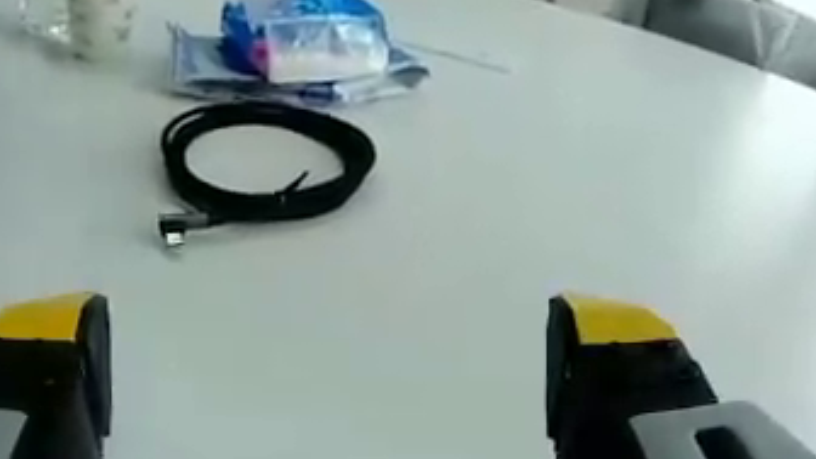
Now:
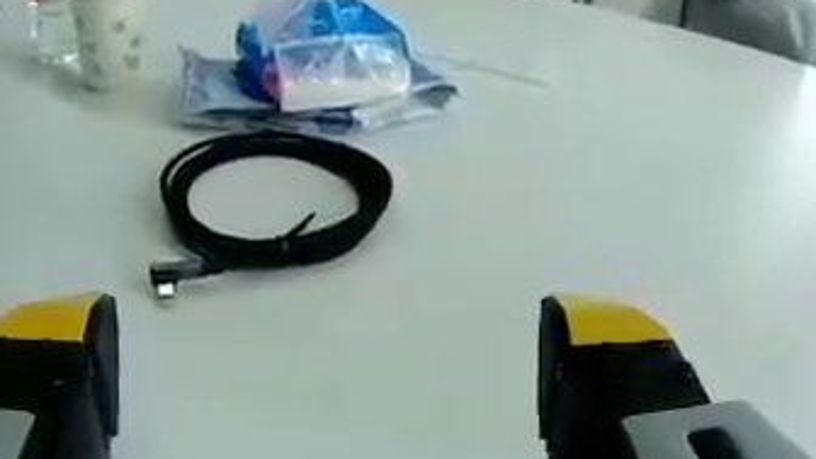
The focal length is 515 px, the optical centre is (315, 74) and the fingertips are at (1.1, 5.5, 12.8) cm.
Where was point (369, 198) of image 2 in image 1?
[353, 164]
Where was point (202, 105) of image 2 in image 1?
[190, 76]
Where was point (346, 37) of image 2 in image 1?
[330, 17]
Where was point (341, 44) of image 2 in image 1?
[325, 24]
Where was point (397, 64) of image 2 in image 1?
[375, 44]
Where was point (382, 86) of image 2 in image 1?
[362, 64]
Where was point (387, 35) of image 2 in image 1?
[368, 17]
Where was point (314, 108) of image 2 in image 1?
[298, 81]
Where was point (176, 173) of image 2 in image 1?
[174, 135]
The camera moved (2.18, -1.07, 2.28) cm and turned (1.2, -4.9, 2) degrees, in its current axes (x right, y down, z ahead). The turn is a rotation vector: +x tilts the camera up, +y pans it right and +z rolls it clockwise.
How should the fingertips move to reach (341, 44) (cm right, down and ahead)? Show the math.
Match in image 1: (325, 24)
Lens distortion: small
With the camera's turn undone = (325, 24) rotated by (-1.2, 4.9, -2) degrees = (368, 34)
Parallax in x = 368 - 341 = 27 px
Pixels from centre = 368 - 315 = 53 px
Depth = (focal length * move right - pixels from centre * move ahead) / parallax = (515 * 2.18 - 53 * 2.28) / 27 = (1122.7 - 120.84) / 27 = 1001.86 / 27 = 37.1 cm
Right of the camera = (x - centre x) * depth / focal length = (341 - 315) * 37.1 / 515 = 1.9 cm
Down from the camera = (y - centre y) * depth / focal length = (44 - 74) * 37.1 / 515 = -2.2 cm
Offset = (right, down, depth) - fingertips = (1.9, -2.2, 37.1) - (1.1, 5.5, 12.8) = (0.8, -7.7, 24.3) cm
Between the fingers? no
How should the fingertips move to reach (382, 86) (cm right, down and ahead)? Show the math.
Match in image 1: (362, 64)
Lens distortion: small
With the camera's turn undone = (362, 64) rotated by (-1.2, 4.9, -2) degrees = (407, 72)
Parallax in x = 407 - 382 = 25 px
Pixels from centre = 407 - 315 = 92 px
Depth = (focal length * move right - pixels from centre * move ahead) / parallax = (515 * 2.18 - 92 * 2.28) / 25 = (1122.7 - 209.76) / 25 = 912.94 / 25 = 36.5 cm
Right of the camera = (x - centre x) * depth / focal length = (382 - 315) * 36.5 / 515 = 4.7 cm
Down from the camera = (y - centre y) * depth / focal length = (86 - 74) * 36.5 / 515 = 0.9 cm
Offset = (right, down, depth) - fingertips = (4.7, 0.9, 36.5) - (1.1, 5.5, 12.8) = (3.6, -4.6, 23.7) cm
Between the fingers? no
